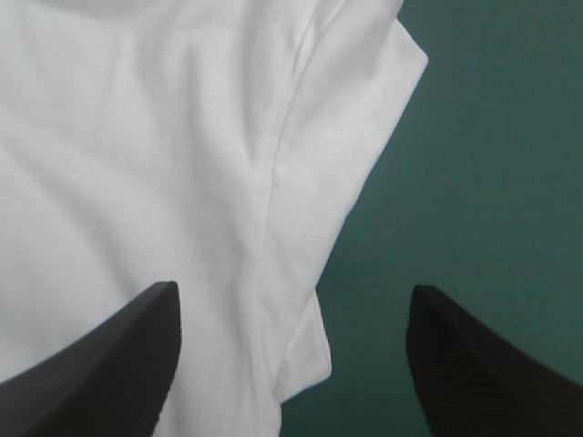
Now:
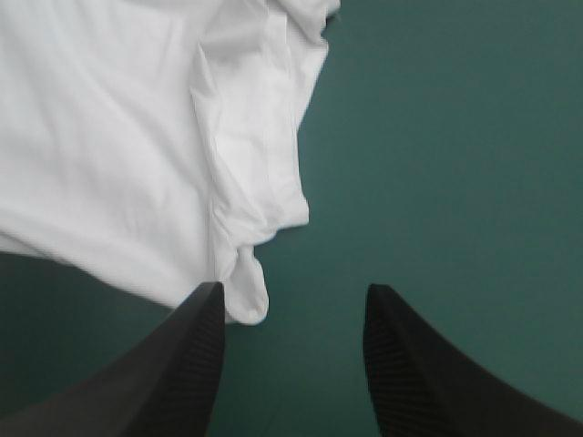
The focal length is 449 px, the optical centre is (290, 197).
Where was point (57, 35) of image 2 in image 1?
out of view
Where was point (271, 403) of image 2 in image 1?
out of view
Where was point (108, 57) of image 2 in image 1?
[20, 104]
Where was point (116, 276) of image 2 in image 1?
out of view
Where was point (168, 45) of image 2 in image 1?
[111, 80]
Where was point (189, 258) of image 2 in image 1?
hidden
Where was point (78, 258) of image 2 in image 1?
out of view
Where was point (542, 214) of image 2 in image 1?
out of view
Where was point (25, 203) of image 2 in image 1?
out of view
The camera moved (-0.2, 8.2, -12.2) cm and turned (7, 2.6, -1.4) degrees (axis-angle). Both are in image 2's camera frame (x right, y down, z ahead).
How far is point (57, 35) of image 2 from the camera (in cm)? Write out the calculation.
Same point in image 1: out of view, so can't triangulate
Estimated depth: about 33.4 cm
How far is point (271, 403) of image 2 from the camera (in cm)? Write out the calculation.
Same point in image 1: out of view, so can't triangulate
Estimated depth: about 32.6 cm
